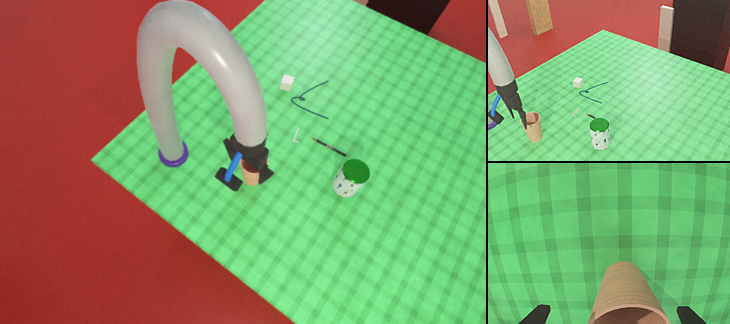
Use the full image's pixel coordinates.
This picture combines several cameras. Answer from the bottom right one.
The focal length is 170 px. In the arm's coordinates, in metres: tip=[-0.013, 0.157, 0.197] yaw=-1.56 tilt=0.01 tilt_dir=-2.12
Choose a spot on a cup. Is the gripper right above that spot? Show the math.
Cup: at (626, 323)
Going straight down, the gripper lands at: (613, 244)
Gap right in the image ≈ 0.016 m
Gap up in the image ≈ -0.080 m
Image right, in the arm's axes = (cos(yaw), sin(yaw)) = (cos(-1.56), sin(-1.56)) = (0.011, -1.000)
Image up, in the arm's axes = (-sin(yaw), cos(yaw)) = (1.000, 0.011)
Move = gap right * image right + gap up * image up = 0.016 * (0.011, -1.000) + (-0.080) * (1.000, 0.011) = (-0.080, -0.017) m
Goal = tip + move = (-0.013, 0.157) + (-0.080, -0.017) = (-0.093, 0.140) m
Distance to move = sqrt((-0.080)^2 + (-0.017)^2) = 0.082 m
Lined up (within 0.02 m)? 0.082 >= 0.02, so no
